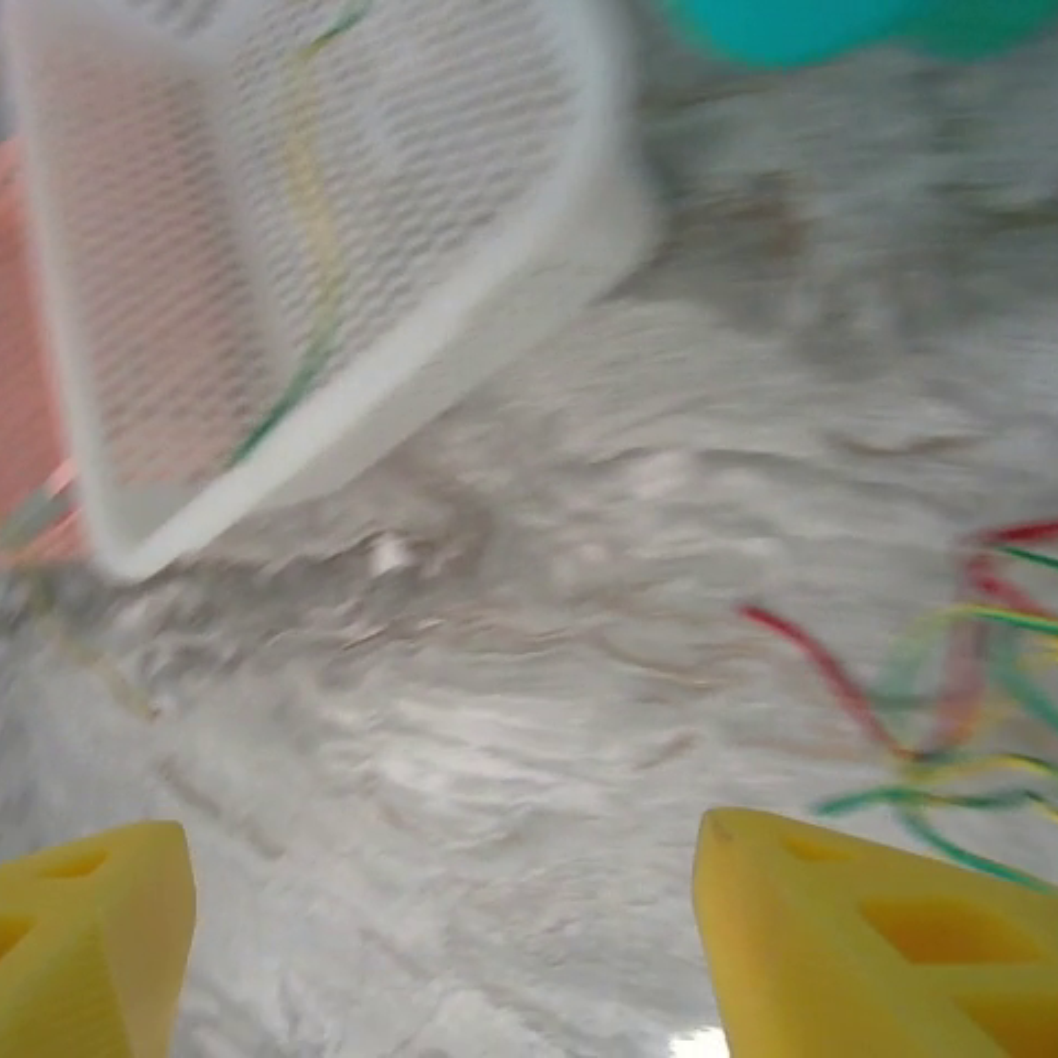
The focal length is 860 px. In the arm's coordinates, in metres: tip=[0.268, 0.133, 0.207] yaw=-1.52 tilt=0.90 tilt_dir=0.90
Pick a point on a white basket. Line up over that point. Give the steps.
White basket: pixel (486, 192)
Going straight down, the gripper lands at: (933, 705)
Gap right in the picture ≈ -0.142 m
Gap up in the picture ≈ 0.193 m
Picture right, in the arm's axes = (cos(yaw), sin(yaw)) = (cos(-1.52), sin(-1.52)) = (0.051, -0.999)
Picture up, in the arm's axes = (-sin(yaw), cos(yaw)) = (0.999, 0.051)
Move = gap right × picture right + gap up × picture up = -0.142 × (0.051, -0.999) + 0.193 × (0.999, 0.051) = (0.186, 0.152) m
New position = tip + move = (0.268, 0.133) + (0.186, 0.152) = (0.454, 0.285) m
Distance to move = √(0.186² + 0.152²) = 0.240 m
Already lined up (within 0.02 m)? 0.240 ≥ 0.02, so no
